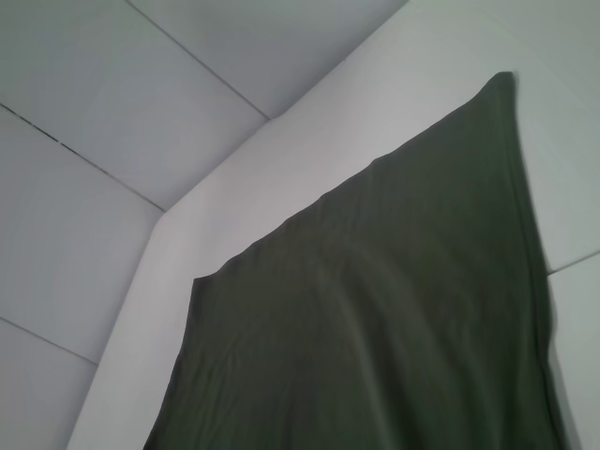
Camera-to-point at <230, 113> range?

1042 millimetres

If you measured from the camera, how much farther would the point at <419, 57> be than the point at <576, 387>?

390 millimetres

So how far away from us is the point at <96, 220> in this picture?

1151 millimetres

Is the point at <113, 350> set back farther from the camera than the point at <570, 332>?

yes

